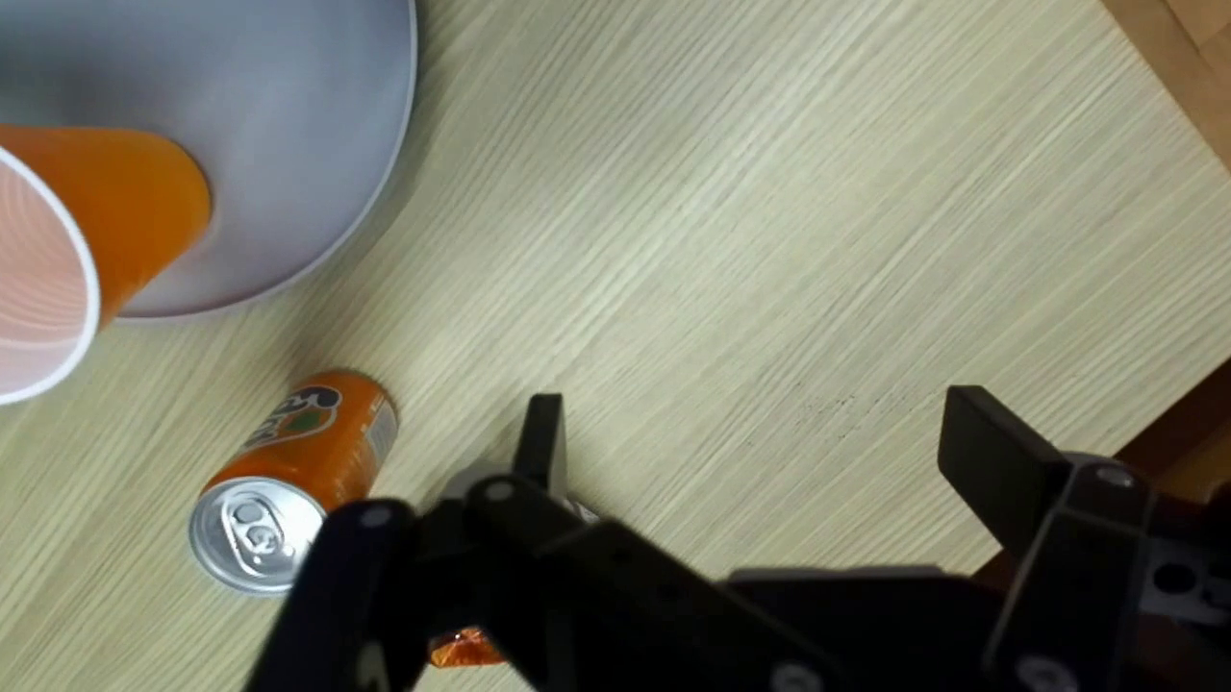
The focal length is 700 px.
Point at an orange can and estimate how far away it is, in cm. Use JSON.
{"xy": [308, 461], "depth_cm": 27.8}
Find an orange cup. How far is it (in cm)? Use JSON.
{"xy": [126, 211], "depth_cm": 24.3}
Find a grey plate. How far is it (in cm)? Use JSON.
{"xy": [308, 155], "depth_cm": 32.0}
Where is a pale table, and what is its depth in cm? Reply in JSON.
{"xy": [769, 251], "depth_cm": 35.5}
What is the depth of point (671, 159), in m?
0.336
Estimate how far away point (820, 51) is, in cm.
32.6
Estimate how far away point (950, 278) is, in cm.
36.8
